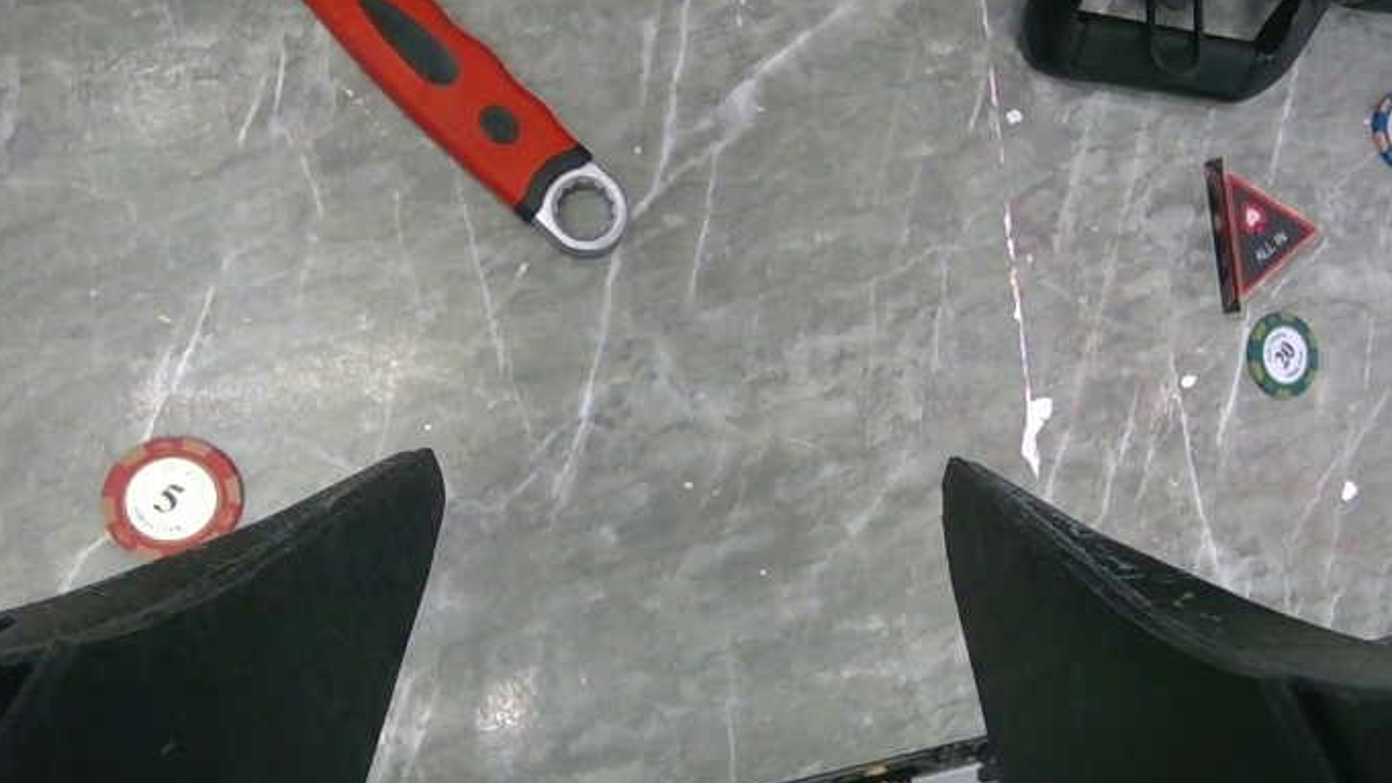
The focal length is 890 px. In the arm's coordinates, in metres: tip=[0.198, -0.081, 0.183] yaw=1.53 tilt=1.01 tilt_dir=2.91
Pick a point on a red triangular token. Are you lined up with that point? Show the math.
Red triangular token: pixel (1256, 232)
Going straight down, the gripper lands at: (562, 462)
Gap right in the image ≈ 0.309 m
Gap up in the image ≈ 0.107 m
Image right, in the arm's axes = (cos(yaw), sin(yaw)) = (cos(1.53), sin(1.53)) = (0.041, 0.999)
Image up, in the arm's axes = (-sin(yaw), cos(yaw)) = (-0.999, 0.041)
Move = gap right × image right + gap up × image up = 0.309 × (0.041, 0.999) + 0.107 × (-0.999, 0.041) = (-0.094, 0.313) m
Target = tip + move = (0.198, -0.081) + (-0.094, 0.313) = (0.104, 0.232) m
Distance to move = √((-0.094)² + 0.313²) = 0.327 m
Lined up (within 0.02 m)? 0.327 ≥ 0.02, so no
